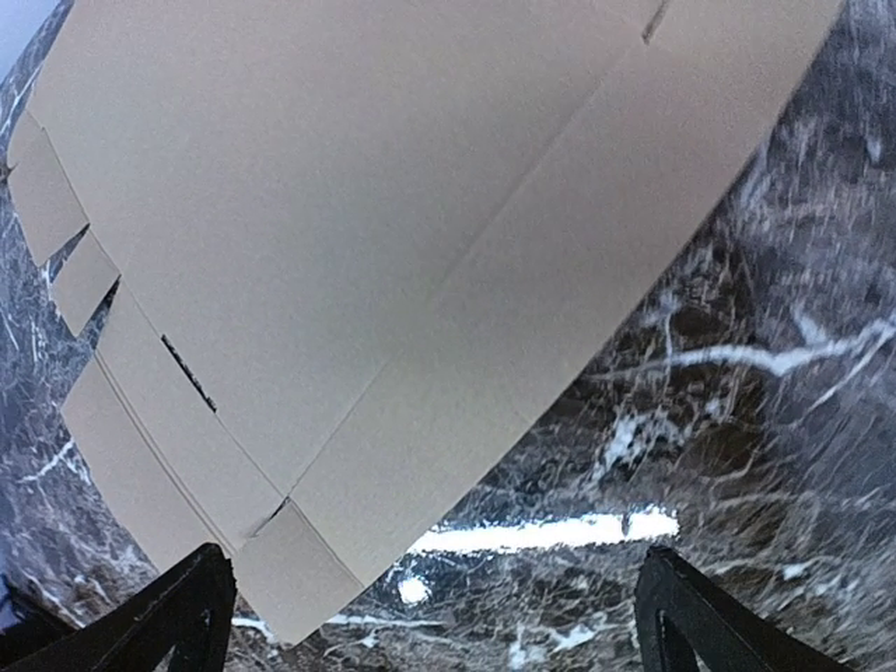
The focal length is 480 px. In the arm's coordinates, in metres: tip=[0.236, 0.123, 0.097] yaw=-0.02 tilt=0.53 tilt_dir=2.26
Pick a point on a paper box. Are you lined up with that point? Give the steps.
Paper box: at (350, 210)
Spot straight below the gripper: (521, 462)
Error right in the image ≈ -0.072 m
Error up in the image ≈ 0.101 m
Image right, in the arm's axes = (cos(yaw), sin(yaw)) = (cos(-0.02), sin(-0.02)) = (1.000, -0.020)
Image up, in the arm's axes = (-sin(yaw), cos(yaw)) = (0.020, 1.000)
Move = error right * image right + error up * image up = -0.072 * (1.000, -0.020) + 0.101 * (0.020, 1.000) = (-0.070, 0.102) m
Target = tip + move = (0.236, 0.123) + (-0.070, 0.102) = (0.166, 0.225) m
Length of the move = sqrt((-0.070)^2 + 0.102^2) = 0.124 m
Lined up (within 0.02 m)? 0.124 >= 0.02, so no
